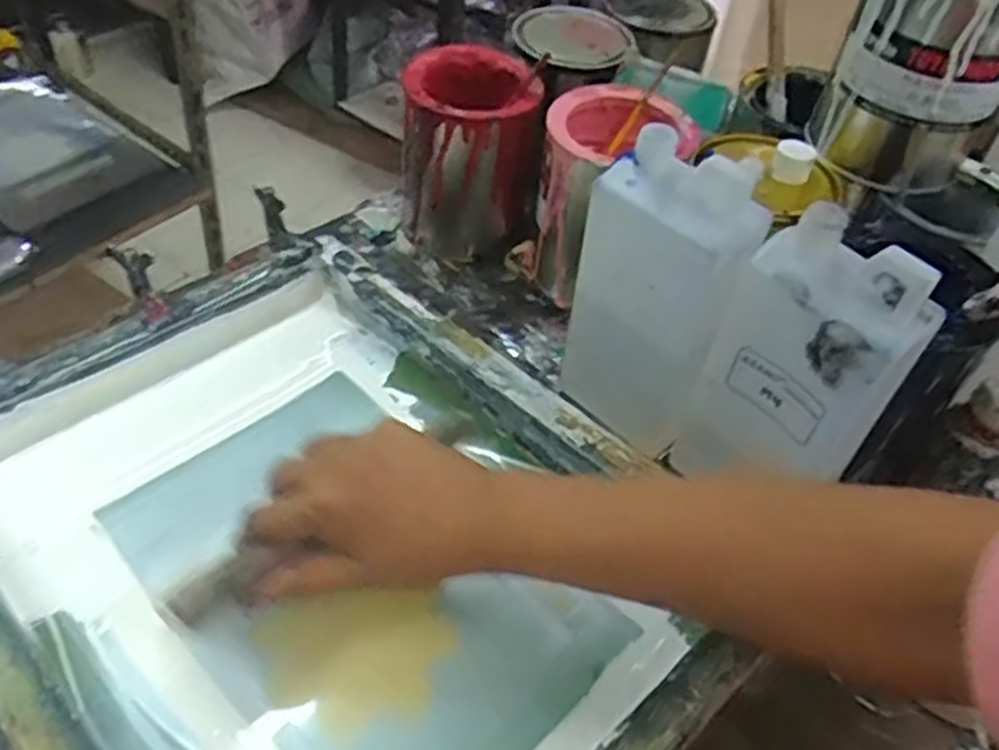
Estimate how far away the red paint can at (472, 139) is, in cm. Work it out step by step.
Edges: (472, 43), (472, 260)
Actual size ≈ 18.3 cm
Size in the image = 260 - 43 = 217 px
Focal length ≈ 850 px
Distance from the camera = focal length * actual size / size in the image = 850 * 18.3 / 217 = 71.7 cm
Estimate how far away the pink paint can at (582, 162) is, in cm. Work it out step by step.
Edges: (678, 106), (534, 280)
Actual size ≈ 18.0 cm
Size in the image = sqrt((678 - 534)^2 + (280 - 106)^2) = 226 px
Distance from the camera = focal length * actual size / size in the image = 850 * 18.0 / 226 = 67.7 cm
